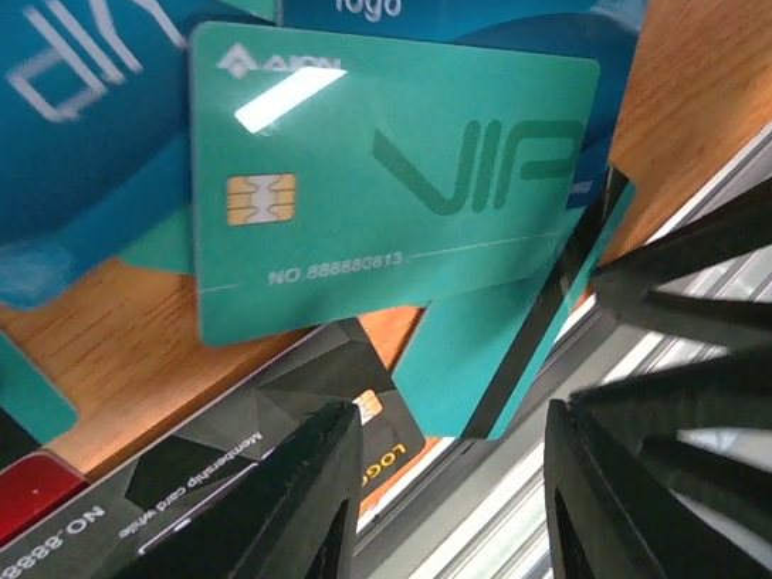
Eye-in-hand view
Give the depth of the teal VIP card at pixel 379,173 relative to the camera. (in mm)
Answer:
103
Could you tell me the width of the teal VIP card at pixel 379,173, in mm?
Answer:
54
